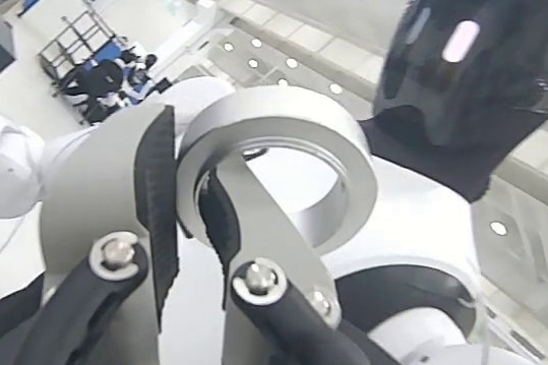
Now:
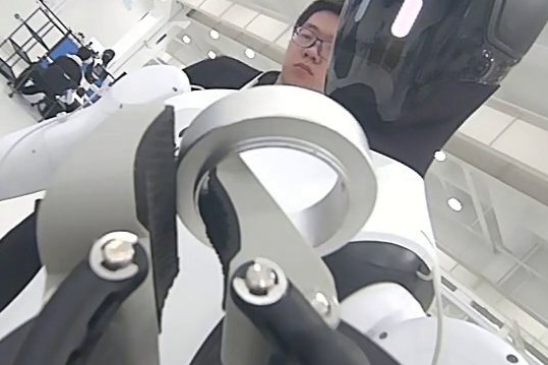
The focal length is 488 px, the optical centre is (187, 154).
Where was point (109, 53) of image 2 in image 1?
[151, 58]
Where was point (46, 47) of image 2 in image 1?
[90, 49]
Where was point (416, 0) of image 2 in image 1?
[471, 25]
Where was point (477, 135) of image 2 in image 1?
[526, 158]
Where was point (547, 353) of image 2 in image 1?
out of view
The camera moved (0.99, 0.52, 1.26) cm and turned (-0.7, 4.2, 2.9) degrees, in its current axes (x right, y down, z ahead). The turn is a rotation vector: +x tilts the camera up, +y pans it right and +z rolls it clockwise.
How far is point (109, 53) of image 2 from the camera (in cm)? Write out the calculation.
Match in image 1: (151, 58)
Lens distortion: small
With the camera's turn undone = (151, 58) rotated by (0.7, -4.2, -2.9) degrees = (110, 54)
Shift in x = 110 - 109 = 1 px, too small to triangulate
Depth ≈ 640.7 cm
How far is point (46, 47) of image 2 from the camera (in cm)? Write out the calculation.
Match in image 1: (90, 49)
Lens distortion: small
With the camera's turn undone = (90, 49) rotated by (0.7, -4.2, -2.9) degrees = (46, 47)
Shift in x = 46 - 46 = 0 px, too small to triangulate
Depth ≈ 601.4 cm
